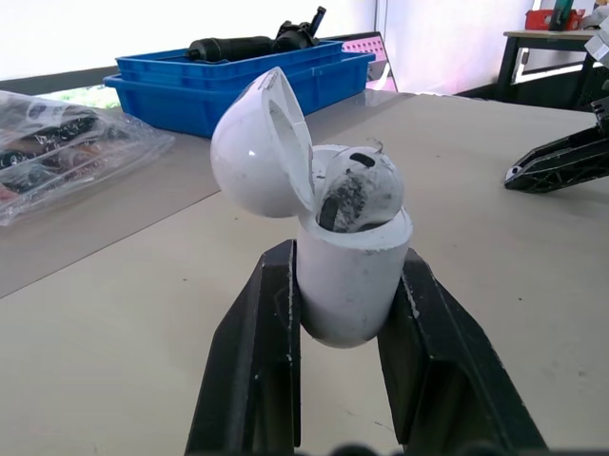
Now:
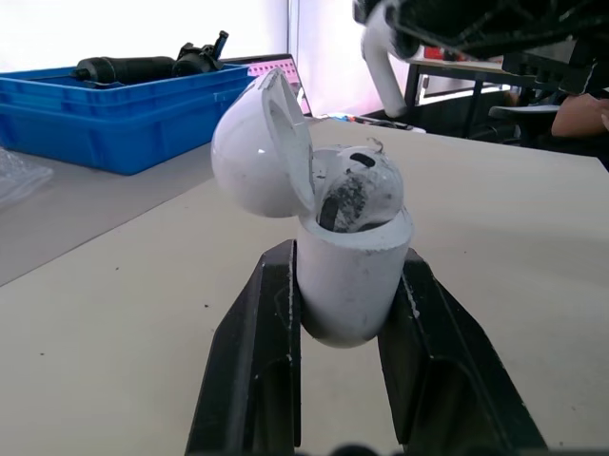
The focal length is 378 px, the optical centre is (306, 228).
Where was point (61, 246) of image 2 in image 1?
[187, 199]
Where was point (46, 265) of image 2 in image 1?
[177, 213]
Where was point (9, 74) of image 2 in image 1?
[138, 56]
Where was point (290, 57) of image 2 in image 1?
[378, 35]
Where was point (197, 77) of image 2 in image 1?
[295, 53]
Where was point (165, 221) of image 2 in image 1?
hidden
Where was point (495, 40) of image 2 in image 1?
moved
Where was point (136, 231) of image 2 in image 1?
hidden
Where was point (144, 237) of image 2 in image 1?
hidden
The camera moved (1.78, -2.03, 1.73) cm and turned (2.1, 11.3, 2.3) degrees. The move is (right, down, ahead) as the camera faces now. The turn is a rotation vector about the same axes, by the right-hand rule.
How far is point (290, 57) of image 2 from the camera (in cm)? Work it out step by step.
Same point in image 1: (378, 35)
Lens distortion: small
Corrected for the turn = (378, 35) rotated by (-2.1, -11.3, -2.3) degrees = (295, 54)
Shift in x = 295 - 290 = 5 px, too small to triangulate
Estimated depth: about 114.1 cm
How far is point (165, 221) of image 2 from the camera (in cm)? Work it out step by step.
Same point in image 1: hidden, so can't triangulate
Estimated depth: about 29.6 cm
